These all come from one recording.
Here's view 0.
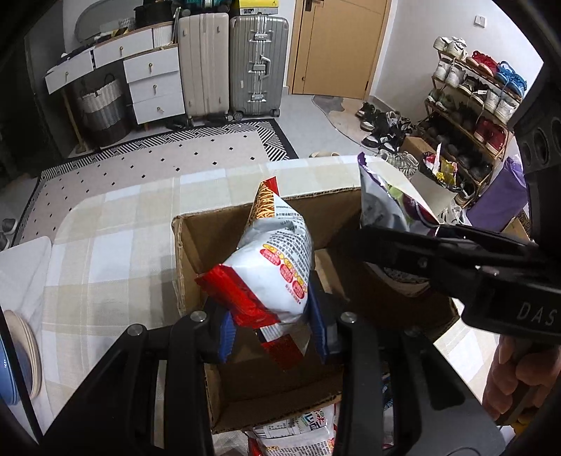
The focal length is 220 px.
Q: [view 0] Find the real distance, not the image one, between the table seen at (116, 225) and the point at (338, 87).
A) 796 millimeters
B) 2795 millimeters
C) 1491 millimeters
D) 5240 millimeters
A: B)
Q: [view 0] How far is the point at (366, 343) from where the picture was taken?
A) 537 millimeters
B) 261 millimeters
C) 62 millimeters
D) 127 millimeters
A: C)
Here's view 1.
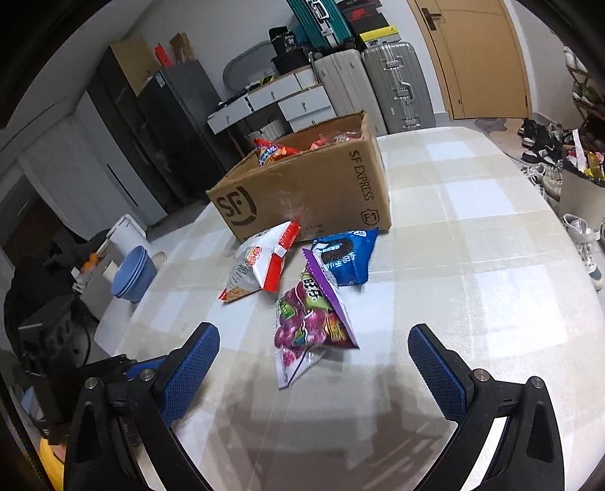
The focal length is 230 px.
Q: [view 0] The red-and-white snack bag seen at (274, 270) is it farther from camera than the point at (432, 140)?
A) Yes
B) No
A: B)
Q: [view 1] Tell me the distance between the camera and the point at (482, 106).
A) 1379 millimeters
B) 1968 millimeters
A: A)
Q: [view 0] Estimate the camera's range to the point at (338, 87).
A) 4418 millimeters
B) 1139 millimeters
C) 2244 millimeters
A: C)
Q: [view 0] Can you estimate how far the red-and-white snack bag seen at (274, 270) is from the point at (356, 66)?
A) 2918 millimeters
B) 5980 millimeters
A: A)
